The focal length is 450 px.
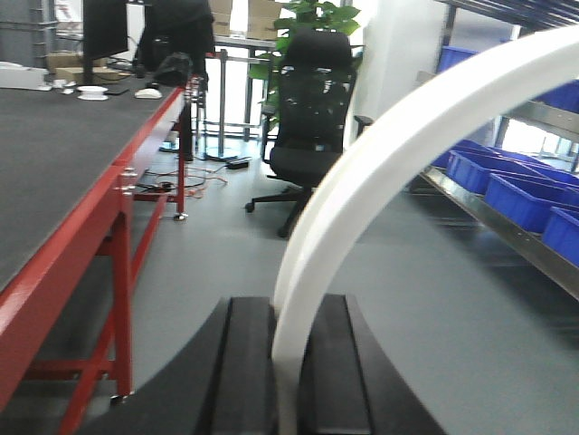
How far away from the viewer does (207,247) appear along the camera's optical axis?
223.7 centimetres

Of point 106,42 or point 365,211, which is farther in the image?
point 106,42

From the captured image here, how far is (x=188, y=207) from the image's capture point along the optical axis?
2.66 meters

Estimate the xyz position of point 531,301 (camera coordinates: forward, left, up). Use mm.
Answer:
(2074, -1170, -479)

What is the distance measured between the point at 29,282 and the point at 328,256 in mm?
646

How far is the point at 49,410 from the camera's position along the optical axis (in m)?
1.28

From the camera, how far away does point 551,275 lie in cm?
175.2

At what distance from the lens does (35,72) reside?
68.21 inches

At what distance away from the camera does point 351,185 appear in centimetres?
7.9

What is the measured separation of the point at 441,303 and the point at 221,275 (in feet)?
3.25

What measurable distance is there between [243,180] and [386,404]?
3.08 m

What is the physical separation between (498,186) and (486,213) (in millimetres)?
142

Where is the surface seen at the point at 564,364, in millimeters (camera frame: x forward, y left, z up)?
(1691, -1085, -632)

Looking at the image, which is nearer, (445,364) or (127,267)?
(127,267)

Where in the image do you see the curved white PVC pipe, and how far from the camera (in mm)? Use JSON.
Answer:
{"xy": [398, 135], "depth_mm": 77}

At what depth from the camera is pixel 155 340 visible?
5.250 ft

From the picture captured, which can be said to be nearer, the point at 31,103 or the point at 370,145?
the point at 370,145

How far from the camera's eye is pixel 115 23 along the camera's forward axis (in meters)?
1.86
